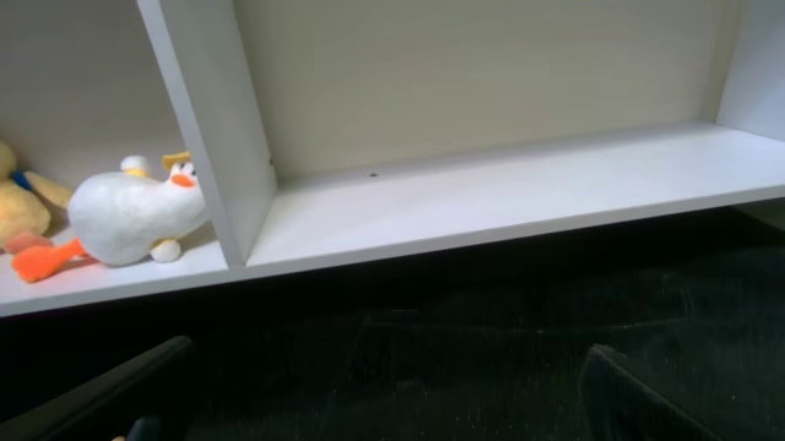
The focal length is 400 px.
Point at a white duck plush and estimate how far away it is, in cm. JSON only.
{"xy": [135, 212], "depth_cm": 29.8}
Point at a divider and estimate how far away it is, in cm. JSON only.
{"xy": [191, 25], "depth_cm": 26.4}
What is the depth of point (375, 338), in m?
0.35
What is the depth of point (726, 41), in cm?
43.5
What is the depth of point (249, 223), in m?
0.33
